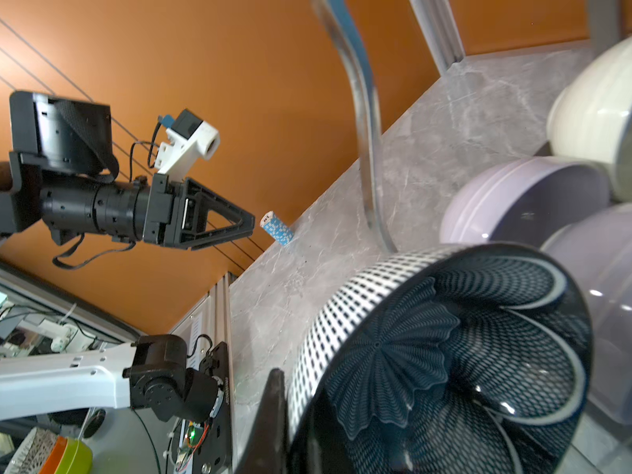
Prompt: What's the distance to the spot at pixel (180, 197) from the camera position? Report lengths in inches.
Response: 10.0 in.

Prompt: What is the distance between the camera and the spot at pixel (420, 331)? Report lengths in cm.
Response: That's 13.1 cm.

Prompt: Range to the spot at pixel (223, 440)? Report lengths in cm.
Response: Its depth is about 36.9 cm.

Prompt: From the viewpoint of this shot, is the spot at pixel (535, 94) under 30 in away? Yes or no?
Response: Yes

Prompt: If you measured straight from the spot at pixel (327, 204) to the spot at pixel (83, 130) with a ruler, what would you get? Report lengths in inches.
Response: Looks like 16.9 in.

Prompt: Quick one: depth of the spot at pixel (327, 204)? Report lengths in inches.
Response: The depth is 23.0 in.

